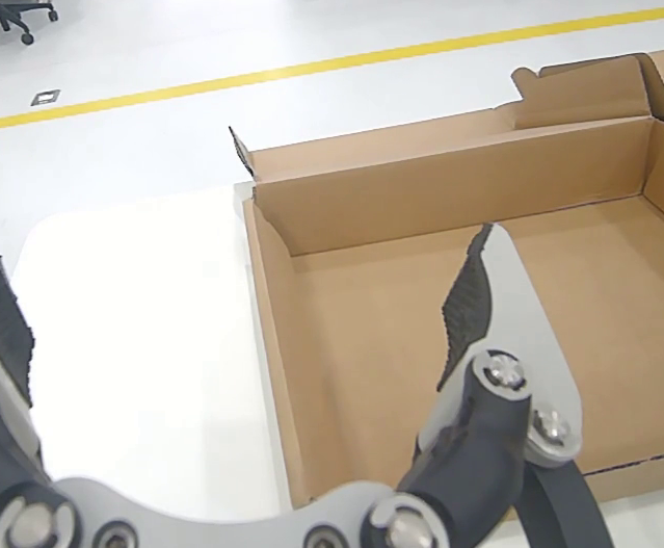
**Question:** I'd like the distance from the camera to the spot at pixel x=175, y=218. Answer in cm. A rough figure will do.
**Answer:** 44 centimeters

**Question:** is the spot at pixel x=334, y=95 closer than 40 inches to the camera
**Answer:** no

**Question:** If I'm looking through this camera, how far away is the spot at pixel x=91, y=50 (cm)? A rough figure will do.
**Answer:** 222 centimeters

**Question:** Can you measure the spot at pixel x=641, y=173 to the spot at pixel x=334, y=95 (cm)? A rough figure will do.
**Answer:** 156 centimeters

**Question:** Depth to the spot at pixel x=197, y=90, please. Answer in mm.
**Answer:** 1923 millimeters

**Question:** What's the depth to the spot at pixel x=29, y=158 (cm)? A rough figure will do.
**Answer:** 166 centimeters

